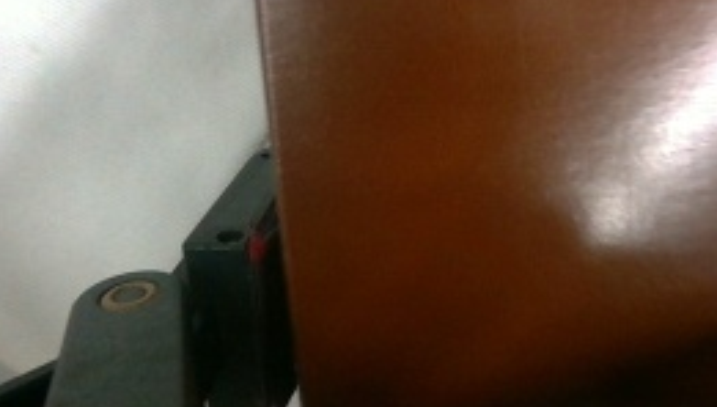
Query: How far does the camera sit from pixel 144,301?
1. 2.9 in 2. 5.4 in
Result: 1.
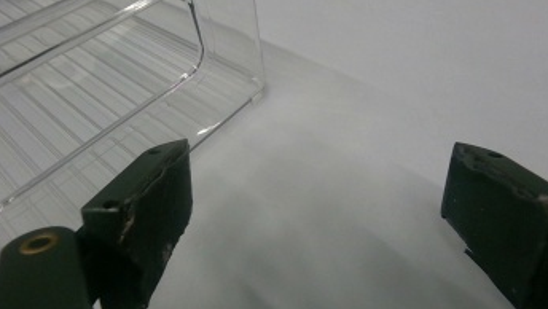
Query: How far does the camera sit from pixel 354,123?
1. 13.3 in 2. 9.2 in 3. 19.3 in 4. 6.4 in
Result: 4.
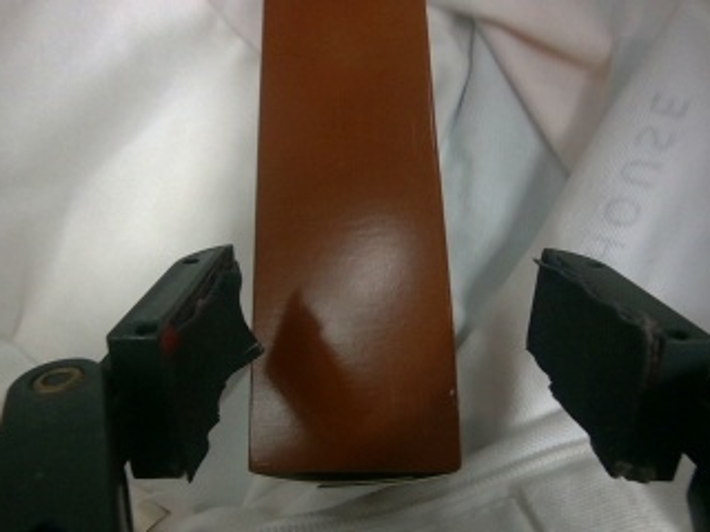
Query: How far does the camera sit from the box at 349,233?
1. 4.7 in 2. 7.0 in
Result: 1.
